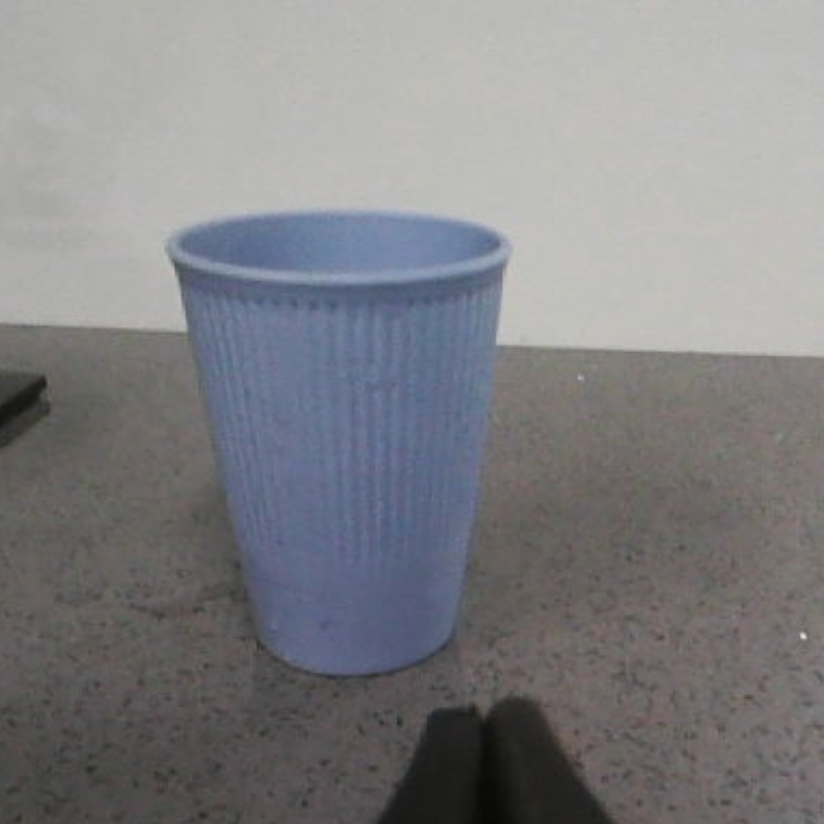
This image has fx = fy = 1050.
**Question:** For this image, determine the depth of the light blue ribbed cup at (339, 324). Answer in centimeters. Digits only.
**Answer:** 22.6

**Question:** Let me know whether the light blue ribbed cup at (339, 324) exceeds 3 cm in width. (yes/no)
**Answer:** Yes.

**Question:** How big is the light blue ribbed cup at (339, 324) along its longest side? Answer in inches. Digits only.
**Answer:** 5.0

